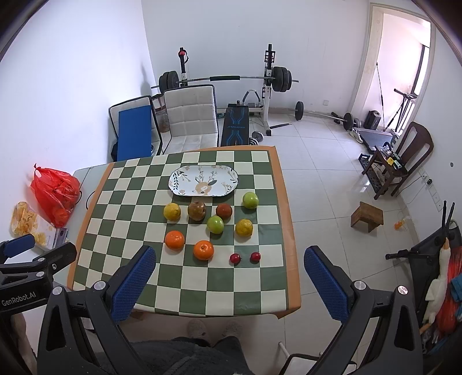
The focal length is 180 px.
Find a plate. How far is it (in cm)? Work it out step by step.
Position in the image: (190, 180)
Edge pixels: (168, 180), (237, 180)
Size in pixels = 237 - 168 = 69 px
Real size ~ 28.0 cm
Distance = focal length * real size / size in pixels = 180 * 28.0 / 69 = 73.0 cm
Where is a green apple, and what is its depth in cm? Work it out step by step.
Position in the image: (215, 224)
Edge pixels: (210, 217), (221, 232)
Size in pixels = sqrt((221 - 210)**2 + (232 - 217)**2) = 19 px
Real size ~ 6.1 cm
Distance = focal length * real size / size in pixels = 180 * 6.1 / 19 = 57.8 cm
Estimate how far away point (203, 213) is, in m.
0.594
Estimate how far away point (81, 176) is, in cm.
78.6
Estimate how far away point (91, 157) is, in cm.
99.2
